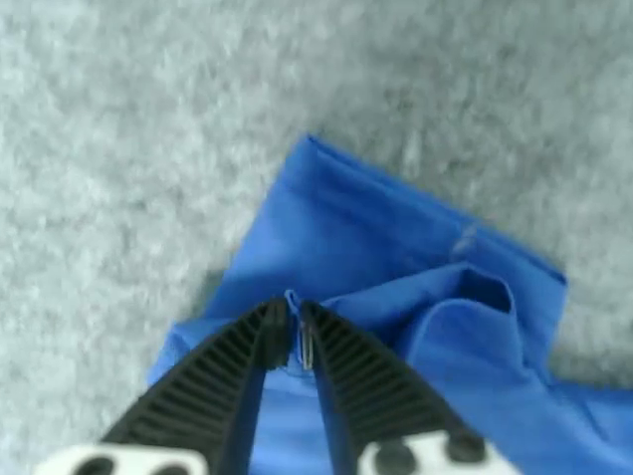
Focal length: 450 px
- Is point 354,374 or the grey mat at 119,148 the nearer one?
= point 354,374
